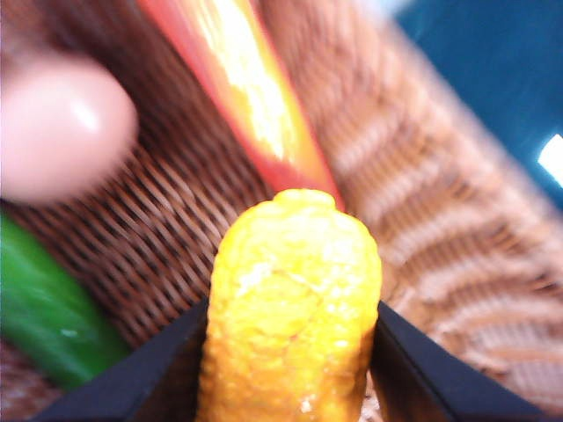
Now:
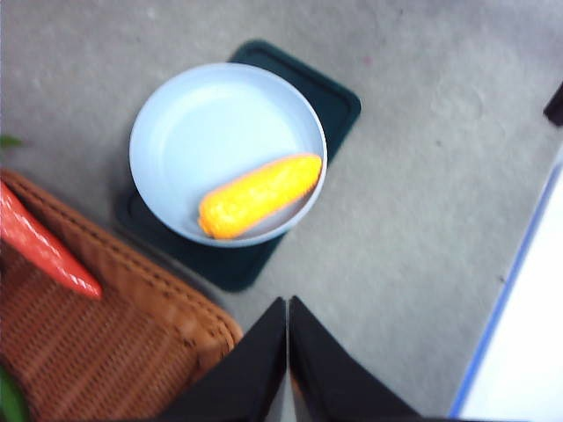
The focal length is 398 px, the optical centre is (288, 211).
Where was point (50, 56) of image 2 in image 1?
out of view
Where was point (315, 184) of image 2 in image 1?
out of view
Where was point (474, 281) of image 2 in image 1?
out of view
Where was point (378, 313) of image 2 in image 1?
out of view
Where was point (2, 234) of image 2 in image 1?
[169, 10]
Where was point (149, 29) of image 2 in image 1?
out of view
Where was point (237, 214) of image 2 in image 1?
out of view
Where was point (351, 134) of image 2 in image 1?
out of view
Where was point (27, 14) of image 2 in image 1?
out of view
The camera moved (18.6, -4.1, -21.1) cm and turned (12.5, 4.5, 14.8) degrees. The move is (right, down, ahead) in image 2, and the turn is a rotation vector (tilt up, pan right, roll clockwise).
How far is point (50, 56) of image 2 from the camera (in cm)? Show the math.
Match in image 1: out of view, so can't triangulate
Depth by eye ~ 47.4 cm
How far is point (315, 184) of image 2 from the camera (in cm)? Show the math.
Match in image 1: out of view, so can't triangulate
Depth by eye ~ 43.1 cm
